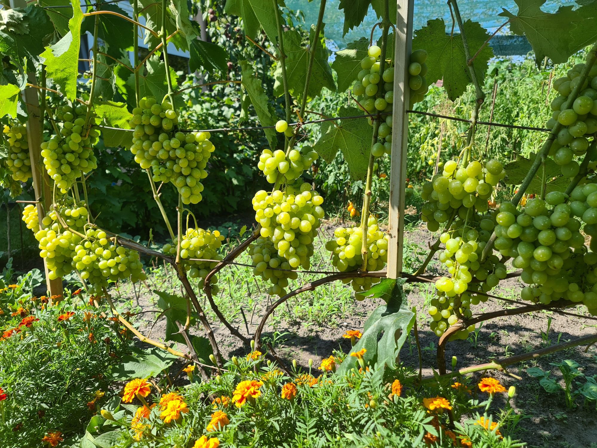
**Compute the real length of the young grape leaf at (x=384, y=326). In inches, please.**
7.0 inches.

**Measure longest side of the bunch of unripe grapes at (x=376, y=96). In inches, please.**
6.7 inches.

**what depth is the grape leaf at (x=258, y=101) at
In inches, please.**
35.8 inches.

